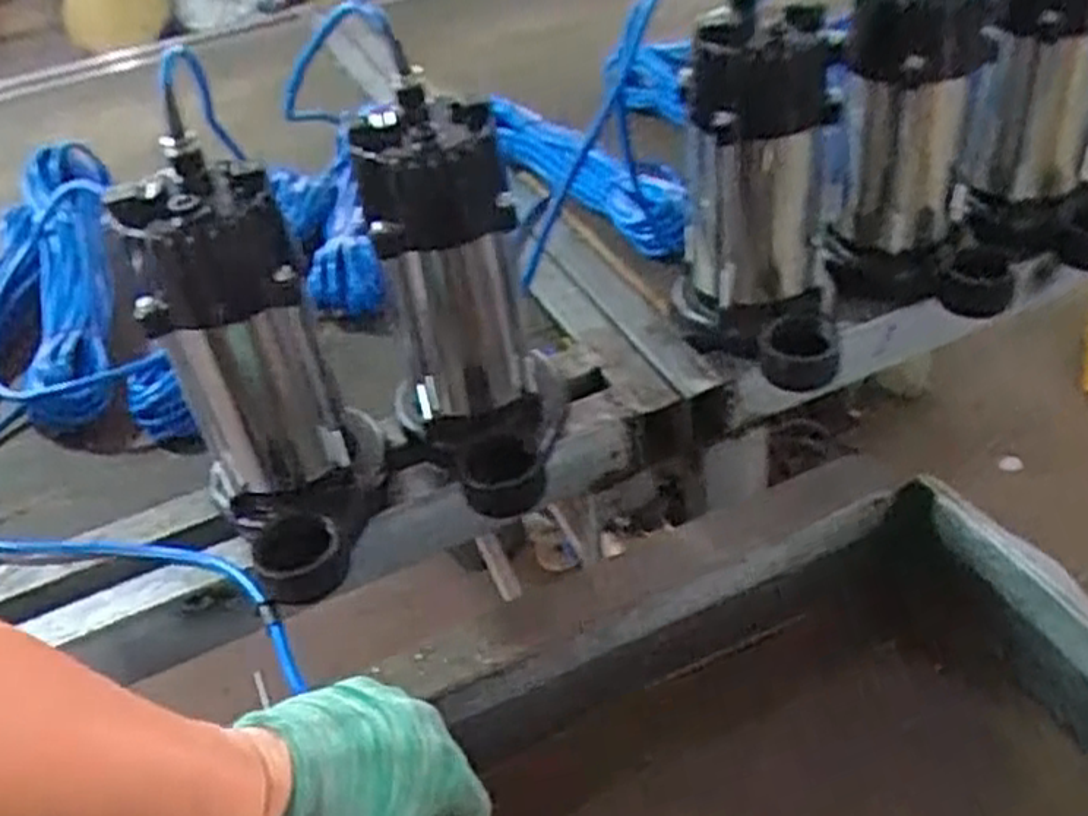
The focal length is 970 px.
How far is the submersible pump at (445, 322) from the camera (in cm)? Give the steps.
Opposite edges: (400, 76), (515, 517)
Physical span ≈ 28.9 cm
Span in the image = √((515 - 400)² + (517 - 76)²) = 456 px
Depth = focal length · physical span / span in the image = 970 · 28.9 / 456 = 61.5 cm
